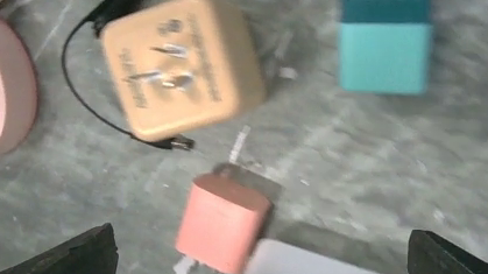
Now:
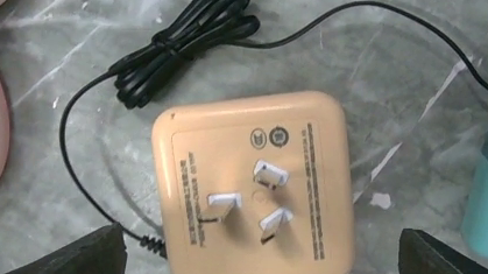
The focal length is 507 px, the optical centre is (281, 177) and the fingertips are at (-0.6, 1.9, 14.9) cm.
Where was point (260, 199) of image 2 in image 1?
[171, 68]
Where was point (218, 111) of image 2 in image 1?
[135, 18]
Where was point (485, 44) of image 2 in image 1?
out of view
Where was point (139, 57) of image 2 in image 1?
[102, 4]
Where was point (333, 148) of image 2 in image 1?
[212, 26]
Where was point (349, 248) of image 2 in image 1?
[234, 89]
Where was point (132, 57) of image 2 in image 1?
[98, 5]
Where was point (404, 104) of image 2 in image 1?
out of view
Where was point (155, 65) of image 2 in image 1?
[112, 7]
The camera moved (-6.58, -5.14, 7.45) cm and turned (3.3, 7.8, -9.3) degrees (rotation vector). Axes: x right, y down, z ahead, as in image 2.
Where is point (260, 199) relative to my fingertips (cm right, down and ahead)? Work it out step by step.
Same point in image 1: (171, 68)
Lens distortion: small
Corrected for the turn = (171, 68) rotated by (-3.3, -7.8, 9.3) degrees = (116, 72)
Parallax in x = 116 − 260 = -144 px
Pixels from centre = 116 − 281 = -165 px
Depth = (focal length × move right − pixels from centre × move ahead) / parallax = (507 × (-6.58) − (-165) × 7.45) / (-144) = (-3336.06 − (-1229.25)) / (-144) = -2106.81 / (-144) = 14.6 cm
Right of the camera = (x − centre x) × depth / focal length = (260 − 281) × 14.6 / 507 = -0.6 cm
Down from the camera = (y − centre y) × depth / focal length = (199 − 177) × 14.6 / 507 = 0.6 cm
Offset = (right, down, depth) − fingertips = (-0.6, 0.6, 14.6) − (-0.6, 1.9, 14.9) = (0.0, -1.3, -0.3) cm
Between the fingers? maybe
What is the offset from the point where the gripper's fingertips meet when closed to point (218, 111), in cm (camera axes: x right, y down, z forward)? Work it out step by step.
Same point in image 1: (135, 18)
Lens distortion: small
Corrected for the turn = (135, 18) rotated by (-3.3, -7.8, 9.3) degrees = (87, 15)
Parallax in x = 87 − 218 = -131 px
Pixels from centre = 87 − 281 = -194 px
Depth = (focal length × move right − pixels from centre × move ahead) / parallax = (507 × (-6.58) − (-194) × 7.45) / (-131) = (-3336.06 − (-1445.3)) / (-131) = -1890.76 / (-131) = 14.4 cm
Right of the camera = (x − centre x) × depth / focal length = (218 − 281) × 14.4 / 507 = -1.8 cm
Down from the camera = (y − centre y) × depth / focal length = (111 − 177) × 14.4 / 507 = -1.9 cm
Offset = (right, down, depth) − fingertips = (-1.8, -1.9, 14.4) − (-0.6, 1.9, 14.9) = (-1.2, -3.8, -0.5) cm
Between the fingers? no
